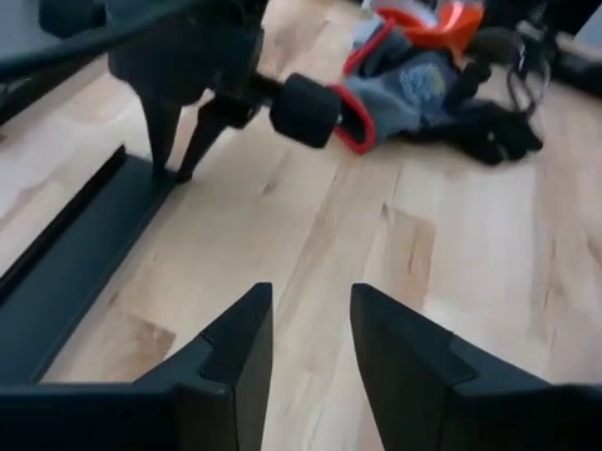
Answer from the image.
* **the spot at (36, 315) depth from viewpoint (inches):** 8.5
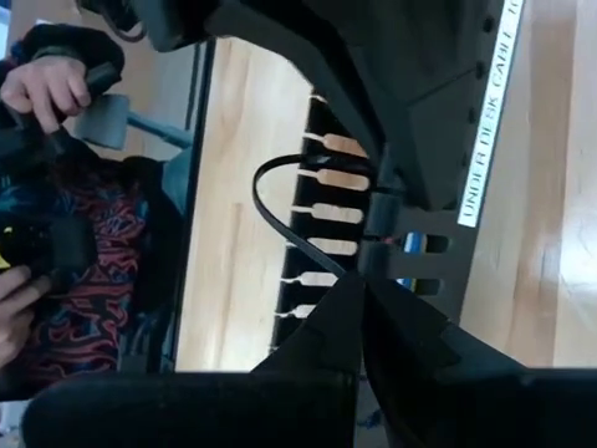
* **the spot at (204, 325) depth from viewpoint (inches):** 12.6
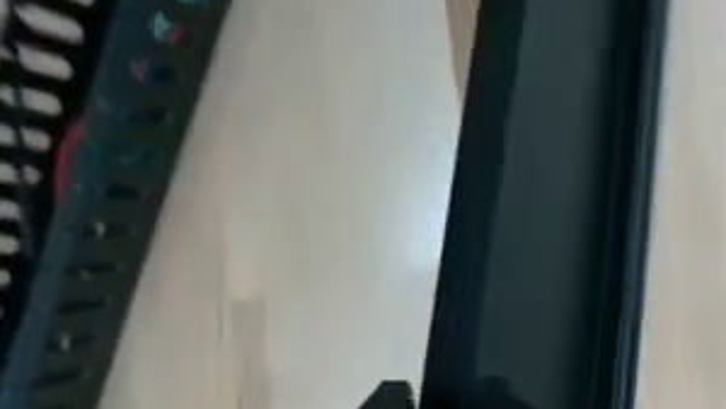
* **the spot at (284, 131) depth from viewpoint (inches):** 10.9
